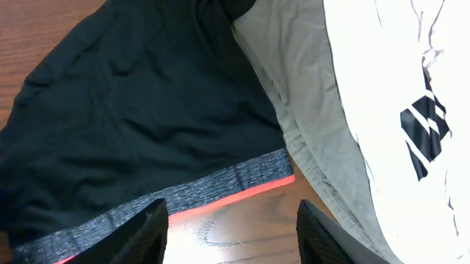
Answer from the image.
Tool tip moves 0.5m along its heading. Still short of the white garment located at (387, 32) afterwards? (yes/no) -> no
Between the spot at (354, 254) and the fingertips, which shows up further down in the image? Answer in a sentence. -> In the image, the spot at (354, 254) appears further down.
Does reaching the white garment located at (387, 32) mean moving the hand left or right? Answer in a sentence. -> In this image, the white garment located at (387, 32) sits on the gripper's right.
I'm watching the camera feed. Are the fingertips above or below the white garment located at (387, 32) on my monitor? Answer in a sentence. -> In the image, the fingertips are below the white garment located at (387, 32).
